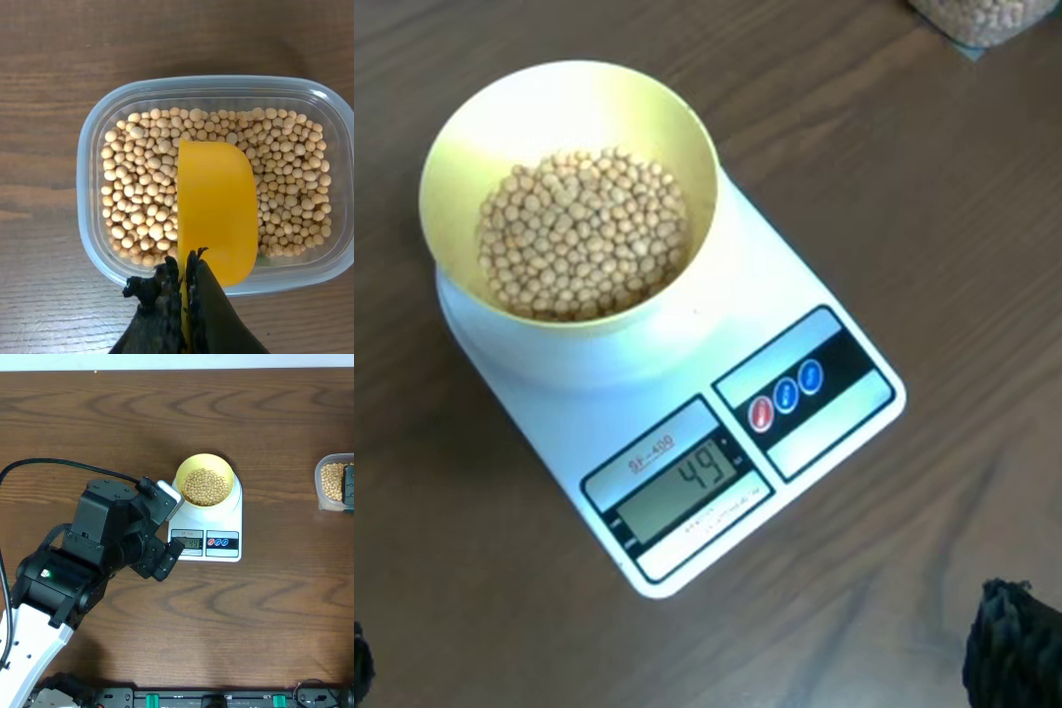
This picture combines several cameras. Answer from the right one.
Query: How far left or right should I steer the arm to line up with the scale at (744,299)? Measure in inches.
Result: 1.5 in to the right.
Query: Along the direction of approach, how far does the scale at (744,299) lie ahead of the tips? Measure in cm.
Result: Approx. 24.3 cm.
